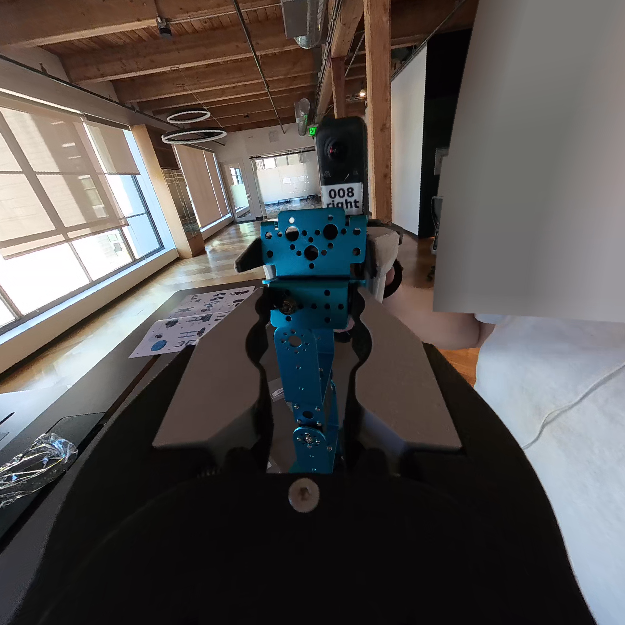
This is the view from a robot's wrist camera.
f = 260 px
Estimate the camera's range to the point at (412, 140).
16 feet
does the camera sit more than 0.2 feet from the point at (357, 280)
yes
Distance of the point at (535, 340) relative to the point at (412, 140)?
19 feet
Out of the point at (9, 423) and the point at (67, 54), which is closer in?
the point at (9, 423)
